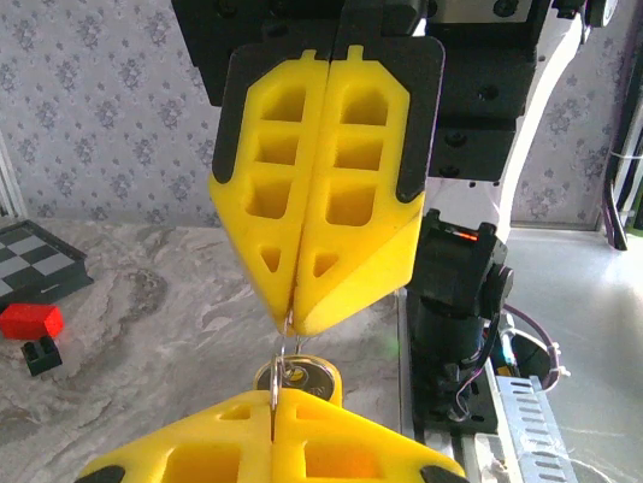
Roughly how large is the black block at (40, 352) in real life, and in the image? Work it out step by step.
Physical span ≈ 3.4 cm
Edges: (36, 341), (47, 370)
Apparent span = sqrt((47 - 36)^2 + (370 - 341)^2) = 31 px
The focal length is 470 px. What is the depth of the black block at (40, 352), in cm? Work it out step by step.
Distance = focal length * physical span / apparent span = 470 * 3.4 / 31 = 51.5 cm
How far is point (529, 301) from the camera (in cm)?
55.2
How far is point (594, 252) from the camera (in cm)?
63.6
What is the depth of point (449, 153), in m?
0.16
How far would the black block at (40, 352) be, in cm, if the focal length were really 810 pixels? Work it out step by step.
Distance = focal length * physical span / apparent span = 810 * 3.4 / 31 = 88.8 cm
